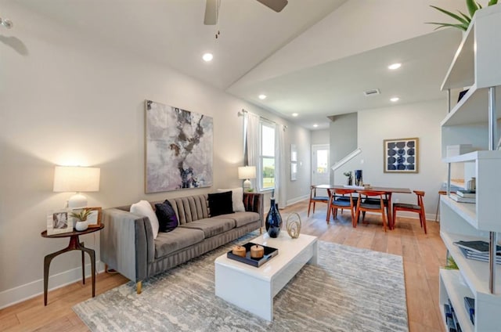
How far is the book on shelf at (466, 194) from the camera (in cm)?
149.0
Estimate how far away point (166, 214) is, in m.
2.709
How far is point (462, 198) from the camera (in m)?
1.477
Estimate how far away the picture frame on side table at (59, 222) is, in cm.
201.0
